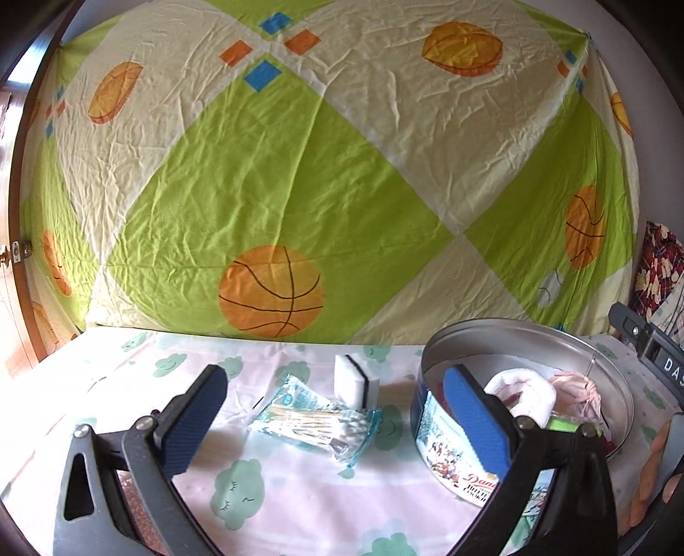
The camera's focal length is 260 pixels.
Question: How far apart, point to point, are the white sponge block near 352,380 and point 308,149?
[A] 140 millimeters
[B] 254 millimeters
Answer: B

Question: Guess how far the white sponge block near 352,380 is from the lens.
[A] 57 millimeters
[B] 29 millimeters
[C] 232 millimeters
[D] 115 millimeters
Answer: C

Question: Which one is deeper in the image, point 444,300 or the round metal cookie tin near 466,462?
[A] the round metal cookie tin near 466,462
[B] point 444,300
Answer: B

Question: Say which is more distant from the camera: point 534,172 or point 182,427.
[A] point 534,172
[B] point 182,427
Answer: A

Question: From the camera's point of view, which is nearer: point 212,331 or point 308,149?
[A] point 212,331
[B] point 308,149
Answer: B

Question: Determine whether point 181,236 or point 339,96 is closer to the camera.
[A] point 181,236
[B] point 339,96
Answer: B

